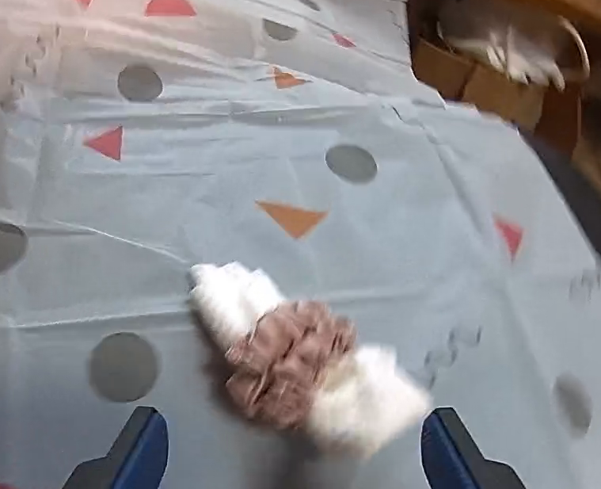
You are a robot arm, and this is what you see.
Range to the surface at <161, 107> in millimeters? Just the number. 287
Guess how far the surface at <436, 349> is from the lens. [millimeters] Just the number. 218
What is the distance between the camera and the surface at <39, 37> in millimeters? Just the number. 259
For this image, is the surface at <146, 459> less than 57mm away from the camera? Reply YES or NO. NO.
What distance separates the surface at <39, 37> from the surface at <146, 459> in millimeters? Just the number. 277
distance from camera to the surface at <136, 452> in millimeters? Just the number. 92
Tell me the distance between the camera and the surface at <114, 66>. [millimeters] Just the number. 286
